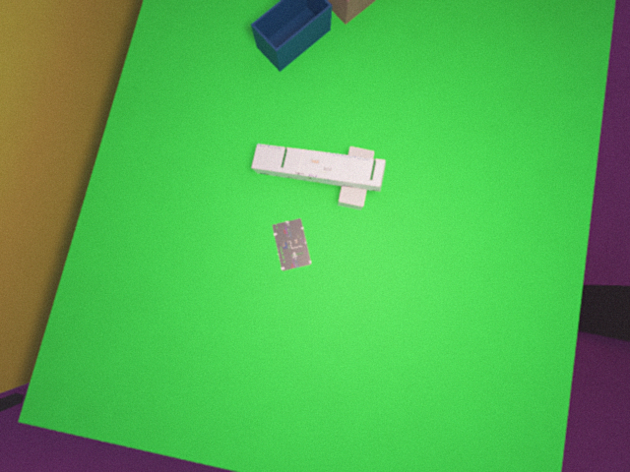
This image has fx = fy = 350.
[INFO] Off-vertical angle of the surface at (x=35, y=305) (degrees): 0
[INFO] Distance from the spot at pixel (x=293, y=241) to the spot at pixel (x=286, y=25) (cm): 41.9
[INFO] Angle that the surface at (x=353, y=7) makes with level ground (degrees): 90
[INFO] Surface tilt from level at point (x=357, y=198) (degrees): 0
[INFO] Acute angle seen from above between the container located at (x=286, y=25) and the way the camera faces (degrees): 49
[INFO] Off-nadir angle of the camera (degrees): 7
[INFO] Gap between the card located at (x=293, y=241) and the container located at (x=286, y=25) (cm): 28.5
